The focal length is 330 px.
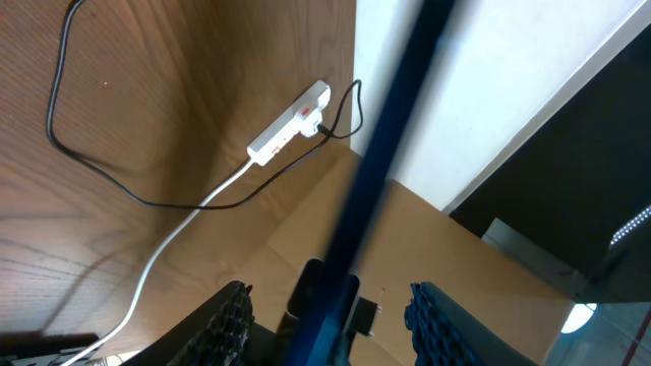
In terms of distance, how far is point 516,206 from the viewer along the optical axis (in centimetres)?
82.9

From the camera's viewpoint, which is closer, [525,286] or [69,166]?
[69,166]

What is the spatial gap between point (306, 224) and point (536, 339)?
2.249 ft

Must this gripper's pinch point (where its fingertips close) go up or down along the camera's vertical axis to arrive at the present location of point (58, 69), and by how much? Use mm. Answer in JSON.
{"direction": "up", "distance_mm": 132}

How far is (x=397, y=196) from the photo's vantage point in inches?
40.72

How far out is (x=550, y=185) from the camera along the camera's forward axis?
69.3cm

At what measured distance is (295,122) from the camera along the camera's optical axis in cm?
63.3

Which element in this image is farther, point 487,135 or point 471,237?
point 471,237

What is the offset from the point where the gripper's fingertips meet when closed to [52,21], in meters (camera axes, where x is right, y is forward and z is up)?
(-0.217, 0.164, 0.162)

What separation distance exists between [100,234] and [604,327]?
3581 millimetres

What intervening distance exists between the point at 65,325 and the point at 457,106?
77.3cm

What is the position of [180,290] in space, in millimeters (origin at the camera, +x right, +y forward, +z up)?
(-344, 767, -250)

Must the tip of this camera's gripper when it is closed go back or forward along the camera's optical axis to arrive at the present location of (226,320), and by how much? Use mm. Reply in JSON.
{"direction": "back", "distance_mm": 23}

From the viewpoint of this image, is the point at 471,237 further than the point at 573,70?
Yes

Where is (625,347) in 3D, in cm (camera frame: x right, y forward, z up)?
(227.8, 251.4, -125.8)

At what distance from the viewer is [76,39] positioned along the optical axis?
0.916 ft

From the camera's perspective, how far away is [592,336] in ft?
8.967

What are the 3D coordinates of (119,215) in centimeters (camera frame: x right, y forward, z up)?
(-28.8, 45.3, -4.4)

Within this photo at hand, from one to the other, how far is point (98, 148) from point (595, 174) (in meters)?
0.791

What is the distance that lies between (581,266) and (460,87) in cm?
68.2

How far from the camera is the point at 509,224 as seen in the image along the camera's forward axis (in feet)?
3.000

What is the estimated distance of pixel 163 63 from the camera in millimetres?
359

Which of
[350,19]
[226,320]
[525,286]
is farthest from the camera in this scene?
[525,286]

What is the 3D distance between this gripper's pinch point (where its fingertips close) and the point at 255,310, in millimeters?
949

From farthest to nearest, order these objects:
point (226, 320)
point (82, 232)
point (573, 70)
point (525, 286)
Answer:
1. point (525, 286)
2. point (573, 70)
3. point (82, 232)
4. point (226, 320)

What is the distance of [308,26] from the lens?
1.715 feet

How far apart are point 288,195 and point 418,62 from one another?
856mm
